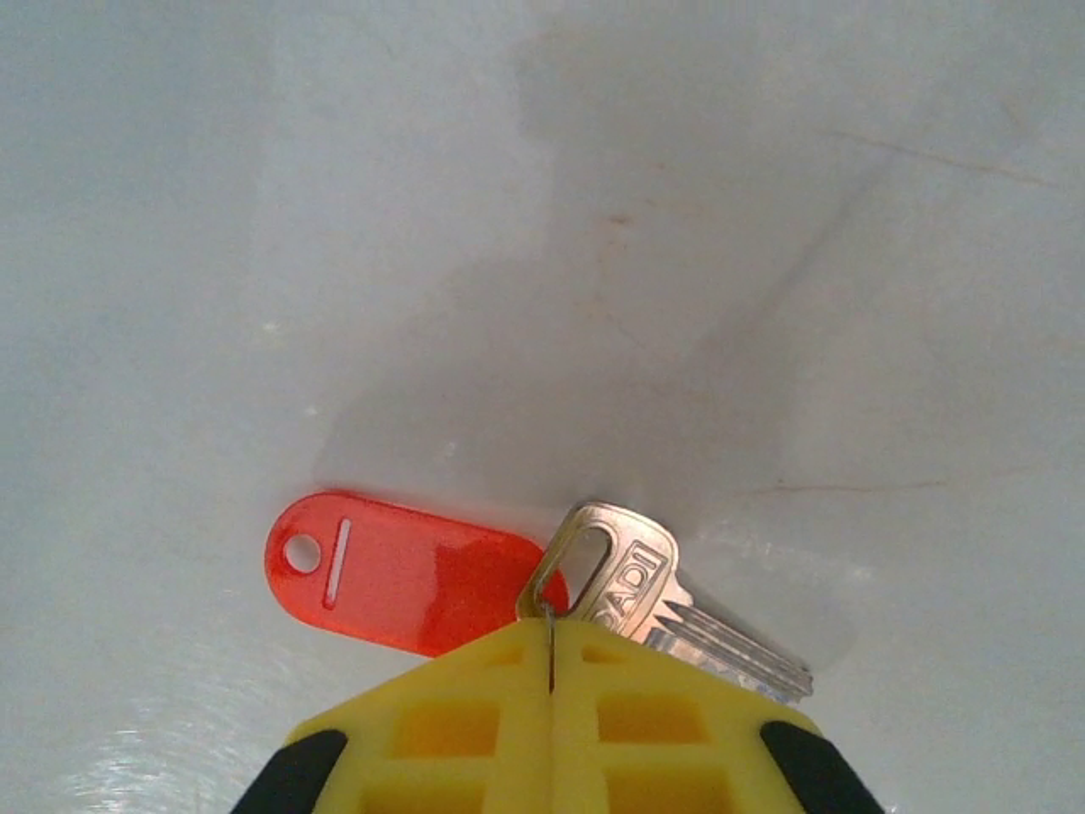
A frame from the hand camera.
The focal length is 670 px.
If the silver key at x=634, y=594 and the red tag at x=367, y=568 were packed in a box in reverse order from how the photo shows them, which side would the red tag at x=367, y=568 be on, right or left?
right
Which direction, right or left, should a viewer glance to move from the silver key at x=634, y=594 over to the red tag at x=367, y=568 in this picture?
left
